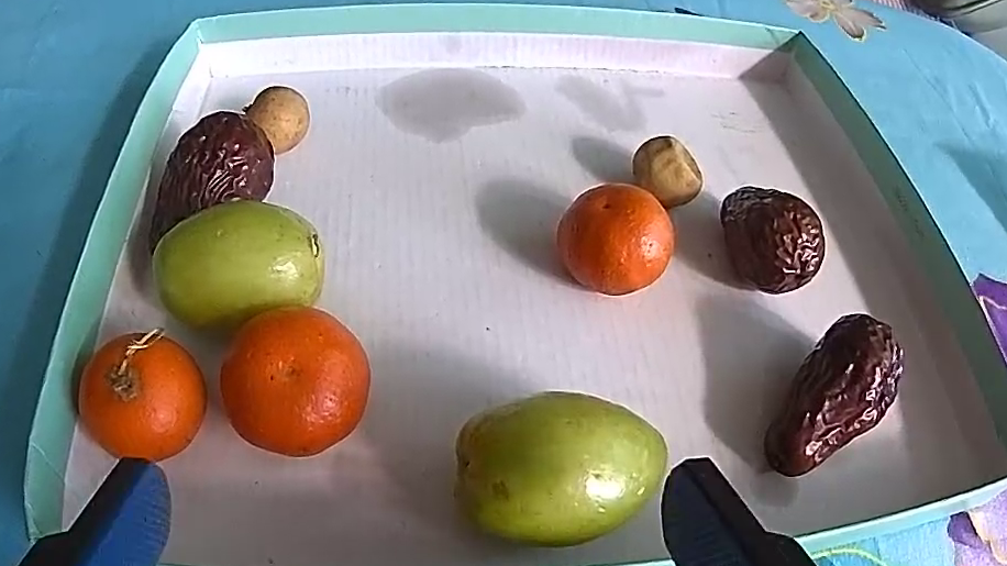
The orange at pixel x=295, y=377 narrower than 0.6in? Write 1 for yes and 0 for no. 0
Starting at the orange at pixel x=295, y=377 in the picture, would you move down or up to reach the green fruit at pixel x=552, y=466? down
Which way across the photo must the large dark wrinkled fruit at pixel x=844, y=387 be dragged so that it reaches the green fruit at pixel x=552, y=466? Answer right or left. left
To reach the green fruit at pixel x=552, y=466, which way would the orange at pixel x=295, y=377 need to slide across the image, right or left? right
